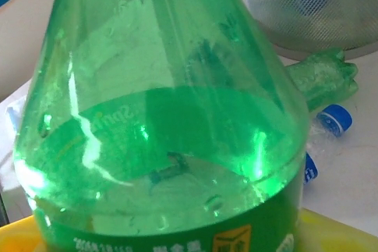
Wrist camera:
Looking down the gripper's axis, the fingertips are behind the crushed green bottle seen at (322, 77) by 0.24 m.
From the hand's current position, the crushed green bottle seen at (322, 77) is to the right.
